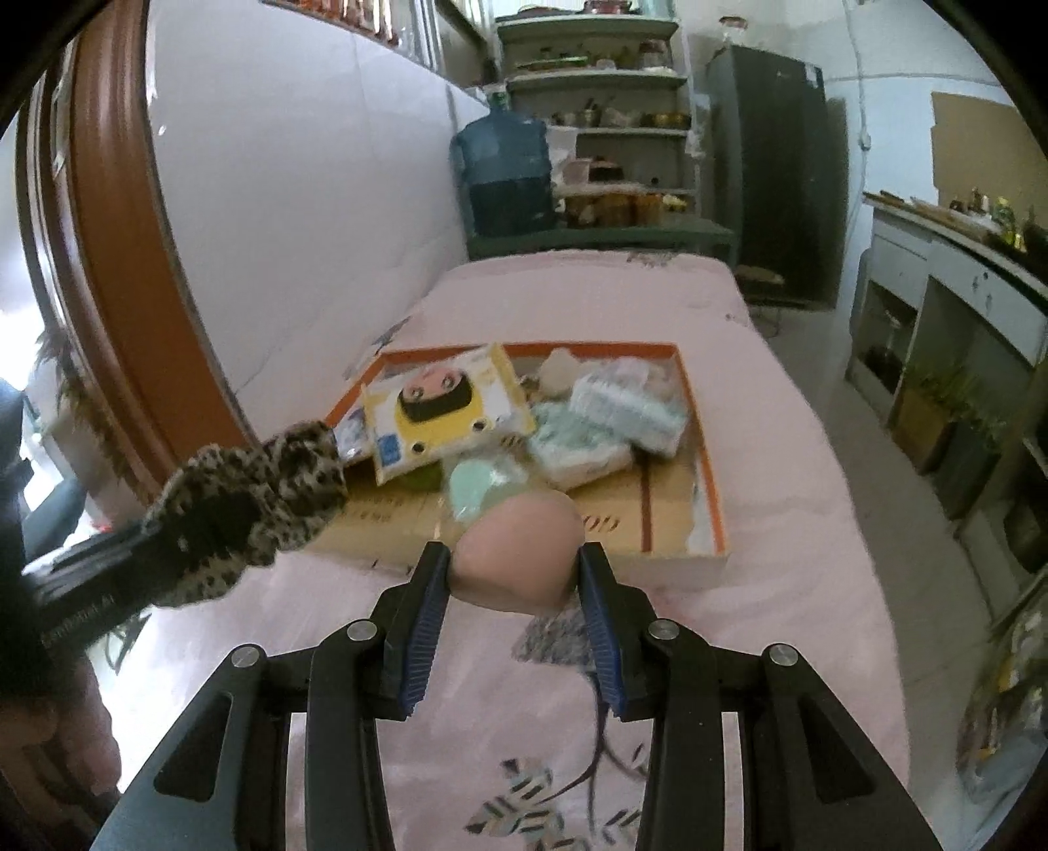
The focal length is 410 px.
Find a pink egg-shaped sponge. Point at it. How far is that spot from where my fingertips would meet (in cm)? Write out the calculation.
Where the fingertips would meet: pixel (520, 559), depth ≈ 12.9 cm
Pink egg-shaped sponge: pixel (515, 560), depth ≈ 11.0 cm
Ahead = object depth - fingertip depth = 11.0 - 12.9 = -1.9 cm
Right of the fingertips ≈ -0.2 cm
Down from the fingertips ≈ -0.5 cm
Distance = sqrt(ahead^2 + right^2 + down^2) = sqrt((-1.9)^2 + (-0.2)^2 + (-0.5)^2) = 2.0 cm
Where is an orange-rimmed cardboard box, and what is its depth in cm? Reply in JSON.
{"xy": [656, 518], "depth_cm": 23.6}
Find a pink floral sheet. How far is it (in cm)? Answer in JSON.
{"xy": [511, 755], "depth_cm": 14.5}
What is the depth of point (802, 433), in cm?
28.2
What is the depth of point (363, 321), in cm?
56.5
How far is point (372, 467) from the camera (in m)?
0.311
